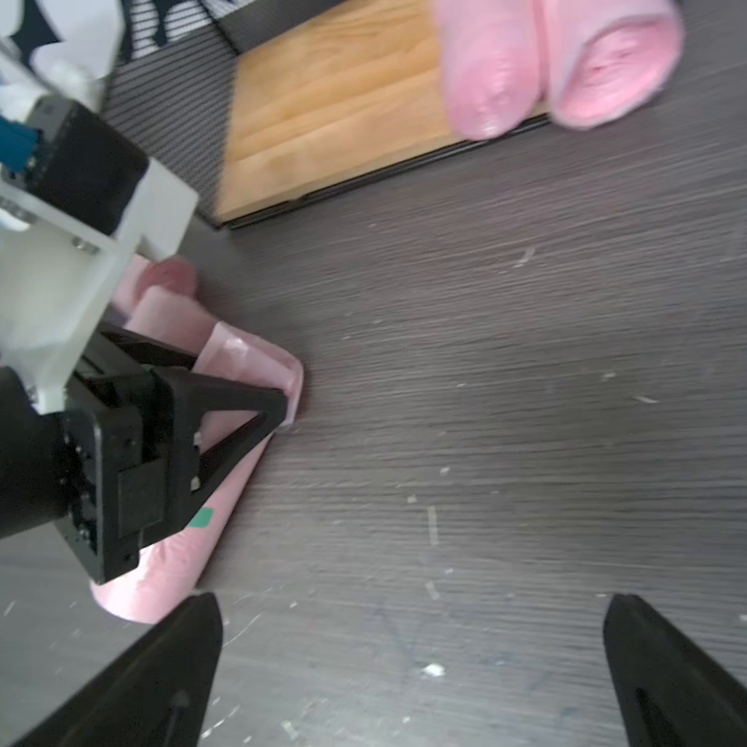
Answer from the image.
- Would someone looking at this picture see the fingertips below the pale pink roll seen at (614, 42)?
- yes
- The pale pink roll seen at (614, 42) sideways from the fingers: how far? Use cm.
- 8.0 cm right
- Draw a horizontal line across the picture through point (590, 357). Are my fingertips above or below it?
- below
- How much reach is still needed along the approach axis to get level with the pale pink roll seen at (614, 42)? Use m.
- 0.155 m
